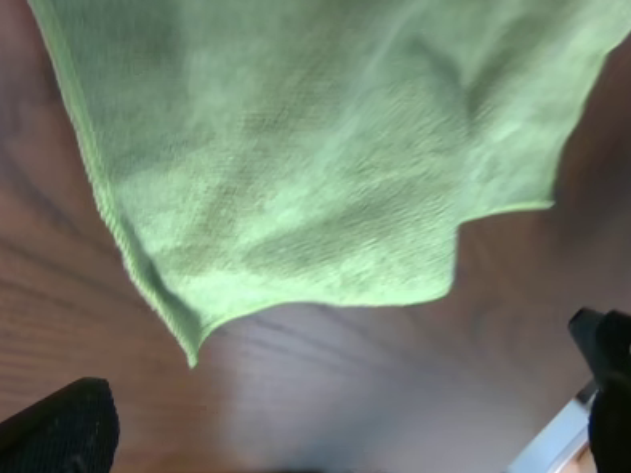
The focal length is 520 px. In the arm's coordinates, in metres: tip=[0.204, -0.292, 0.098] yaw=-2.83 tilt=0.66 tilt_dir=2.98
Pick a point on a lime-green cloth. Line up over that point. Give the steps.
Lime-green cloth: pixel (327, 77)
Where the gripper would land: (146, 132)
Error right in the picture ≈ 0.065 m
Error up in the picture ≈ 0.001 m
Picture right, in the arm's axes = (cos(yaw), sin(yaw)) = (cos(-2.83), sin(-2.83)) = (-0.952, -0.307)
Picture up, in the arm's axes = (-sin(yaw), cos(yaw)) = (0.307, -0.952)
Move = error right × picture right + error up × picture up = 0.065 × (-0.952, -0.307) + 0.001 × (0.307, -0.952) = (-0.062, -0.021) m
Goal = tip + move = (0.204, -0.292) + (-0.062, -0.021) = (0.142, -0.313) m
Length of the move = √((-0.062)² + (-0.021)²) = 0.065 m
Already lined up (within 0.02 m)? 0.065 ≥ 0.02, so no
